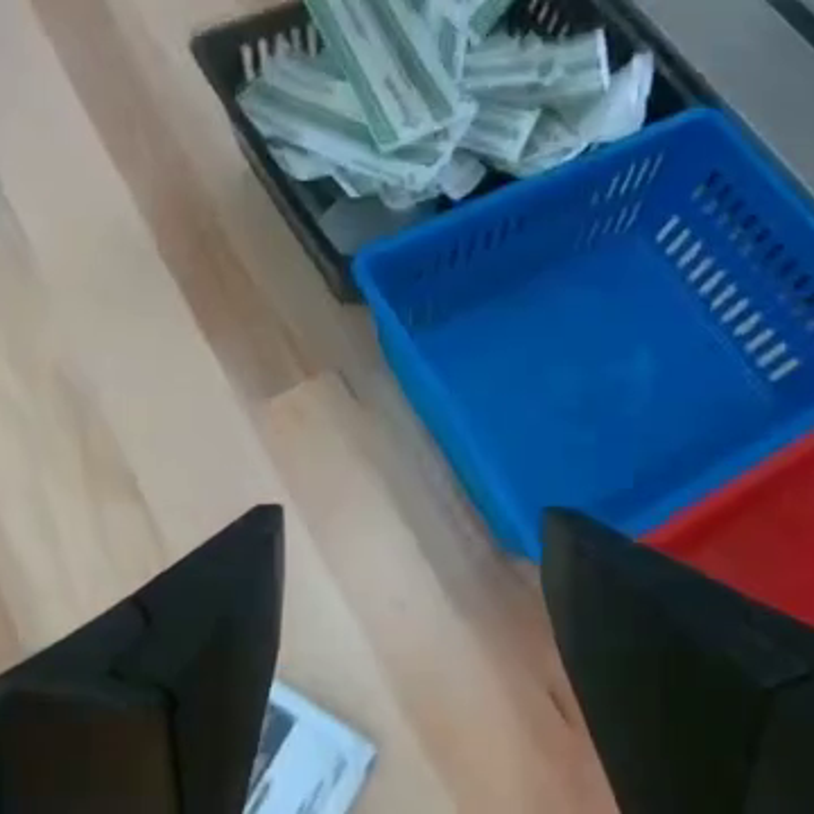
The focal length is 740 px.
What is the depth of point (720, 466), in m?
0.207
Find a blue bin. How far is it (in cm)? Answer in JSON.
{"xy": [638, 319], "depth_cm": 28.9}
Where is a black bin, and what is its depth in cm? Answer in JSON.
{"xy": [236, 44], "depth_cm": 26.7}
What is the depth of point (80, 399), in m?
0.262
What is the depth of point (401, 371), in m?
0.255
